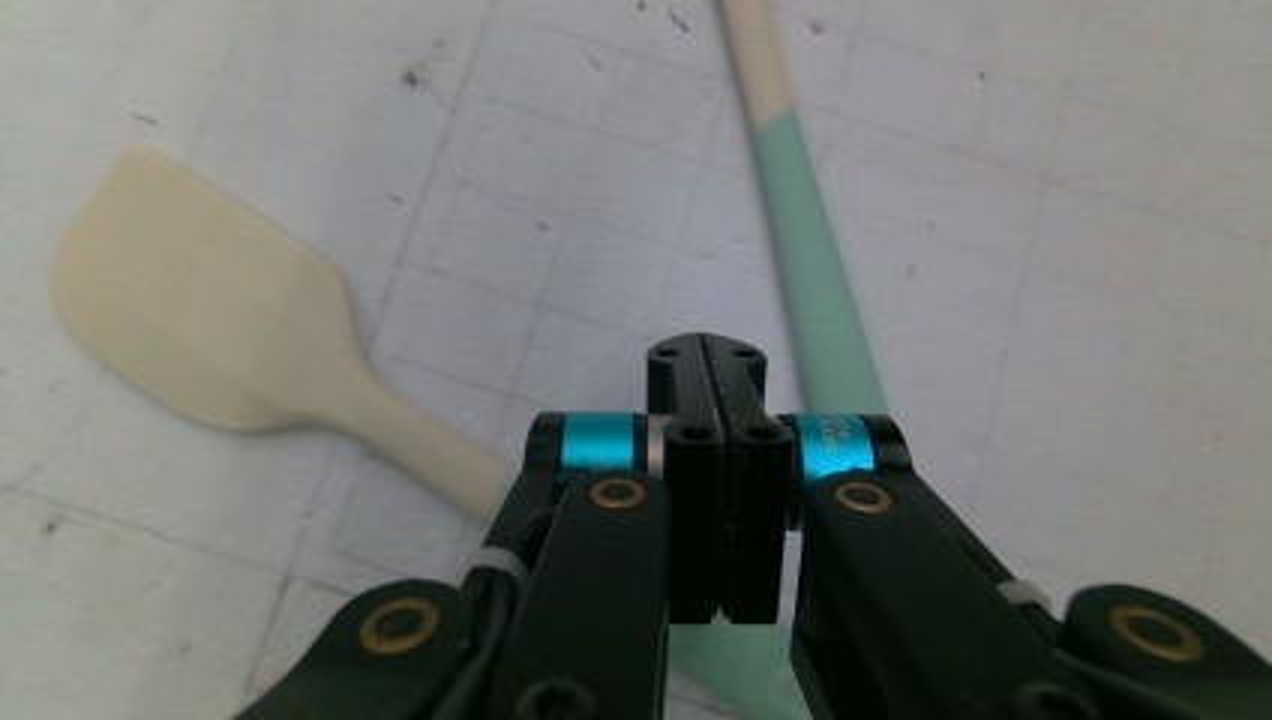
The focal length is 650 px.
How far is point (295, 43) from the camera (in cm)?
14.0
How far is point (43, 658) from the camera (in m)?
0.12
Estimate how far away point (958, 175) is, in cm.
13.9
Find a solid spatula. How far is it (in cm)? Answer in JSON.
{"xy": [193, 337], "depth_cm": 13.2}
